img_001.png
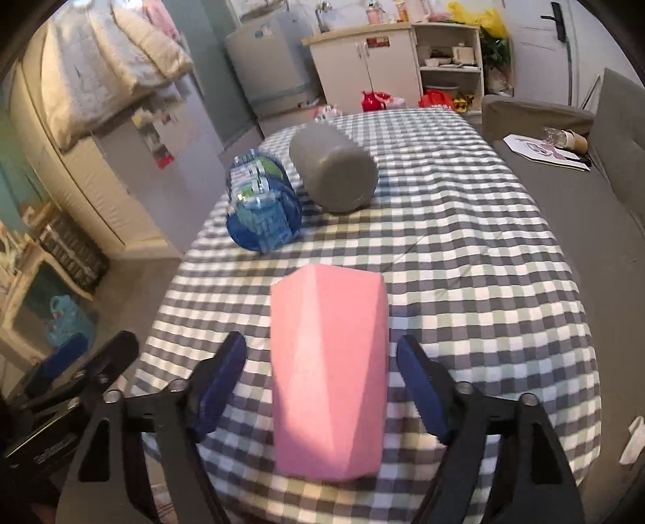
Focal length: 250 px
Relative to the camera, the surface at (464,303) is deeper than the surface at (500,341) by 24 mm.
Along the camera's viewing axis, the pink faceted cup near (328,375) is 92 mm out.
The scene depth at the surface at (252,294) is 209 mm.
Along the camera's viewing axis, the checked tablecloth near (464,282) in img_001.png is 157 mm out.
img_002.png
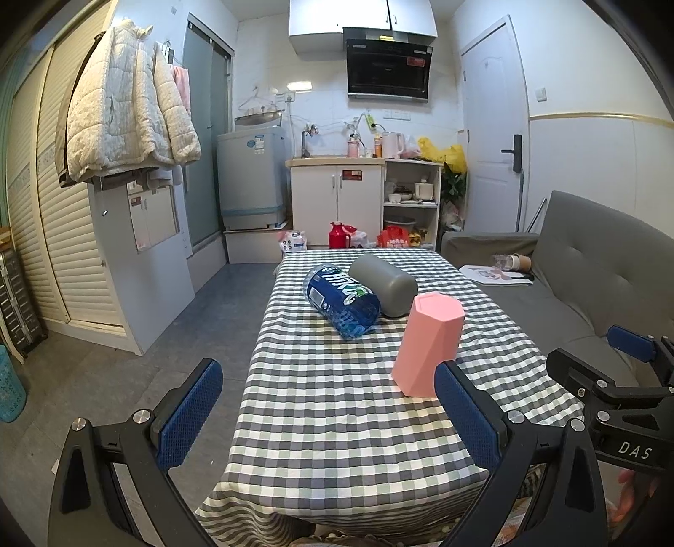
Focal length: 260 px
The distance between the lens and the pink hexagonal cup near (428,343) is 218 mm.
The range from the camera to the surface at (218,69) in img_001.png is 1232 mm.
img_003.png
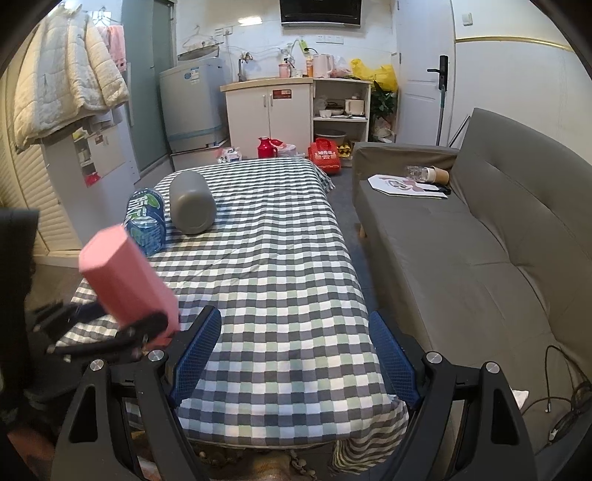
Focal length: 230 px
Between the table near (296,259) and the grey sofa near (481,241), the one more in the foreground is the table.
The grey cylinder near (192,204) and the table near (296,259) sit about 161 mm from each other.
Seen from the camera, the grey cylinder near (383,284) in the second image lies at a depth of 363 mm.
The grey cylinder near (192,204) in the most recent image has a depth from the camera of 287 mm.
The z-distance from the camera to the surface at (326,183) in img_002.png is 1879 mm.
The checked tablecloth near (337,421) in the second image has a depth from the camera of 223 mm.
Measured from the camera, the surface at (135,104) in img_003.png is 1150 mm away.
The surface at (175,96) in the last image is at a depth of 1400 mm.
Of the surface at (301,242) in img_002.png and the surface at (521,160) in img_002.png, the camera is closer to the surface at (521,160) in img_002.png.
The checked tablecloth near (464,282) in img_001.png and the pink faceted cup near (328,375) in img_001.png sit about 123 mm from each other.
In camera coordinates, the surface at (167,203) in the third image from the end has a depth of 1051 mm.
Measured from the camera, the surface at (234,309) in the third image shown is 215 mm away.
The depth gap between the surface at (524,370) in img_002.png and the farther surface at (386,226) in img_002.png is 1799 mm.
